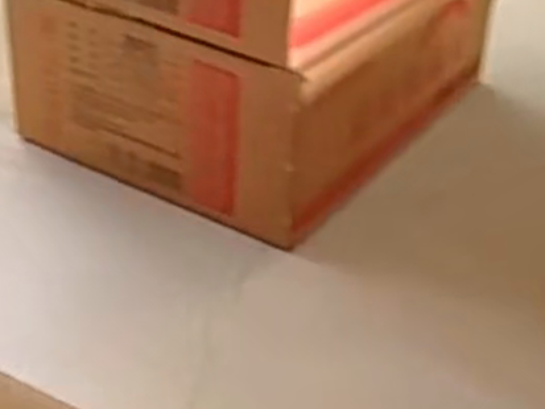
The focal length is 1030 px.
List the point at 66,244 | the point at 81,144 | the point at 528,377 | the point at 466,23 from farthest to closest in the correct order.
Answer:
the point at 466,23, the point at 81,144, the point at 66,244, the point at 528,377

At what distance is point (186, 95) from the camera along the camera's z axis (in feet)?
4.485

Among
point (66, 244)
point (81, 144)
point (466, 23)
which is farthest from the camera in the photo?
point (466, 23)

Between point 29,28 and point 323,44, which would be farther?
point 29,28

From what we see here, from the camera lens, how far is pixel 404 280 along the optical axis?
1305mm

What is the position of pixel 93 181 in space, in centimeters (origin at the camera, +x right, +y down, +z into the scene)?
(-26.5, -3.4, 150.5)

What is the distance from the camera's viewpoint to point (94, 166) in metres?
1.541

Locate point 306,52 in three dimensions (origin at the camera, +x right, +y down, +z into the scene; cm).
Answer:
(4.2, -18.9, 126.5)

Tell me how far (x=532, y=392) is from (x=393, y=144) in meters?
0.551

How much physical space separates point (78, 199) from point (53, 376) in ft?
1.102

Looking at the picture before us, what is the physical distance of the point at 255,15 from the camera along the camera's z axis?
4.124 ft

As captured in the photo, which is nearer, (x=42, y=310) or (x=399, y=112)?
(x=42, y=310)

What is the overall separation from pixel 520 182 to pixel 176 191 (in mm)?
483

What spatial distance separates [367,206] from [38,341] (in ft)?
1.510

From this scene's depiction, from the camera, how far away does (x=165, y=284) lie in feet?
4.425

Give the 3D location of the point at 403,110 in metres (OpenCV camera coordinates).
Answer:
(0.203, -0.148, 1.613)

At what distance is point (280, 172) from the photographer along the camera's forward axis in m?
1.362

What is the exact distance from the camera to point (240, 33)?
1.275 metres

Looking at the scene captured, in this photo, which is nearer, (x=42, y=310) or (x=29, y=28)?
(x=42, y=310)

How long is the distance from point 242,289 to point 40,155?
411mm

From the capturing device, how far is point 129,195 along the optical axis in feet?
4.884

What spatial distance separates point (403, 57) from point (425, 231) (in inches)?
13.01

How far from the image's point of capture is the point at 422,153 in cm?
136.5
